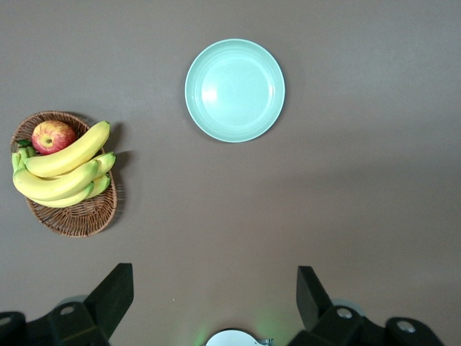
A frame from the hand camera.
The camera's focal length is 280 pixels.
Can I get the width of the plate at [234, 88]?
~19.8 centimetres
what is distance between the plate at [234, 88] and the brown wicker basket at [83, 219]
~44.8 centimetres
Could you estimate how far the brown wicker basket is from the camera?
~63.6 centimetres
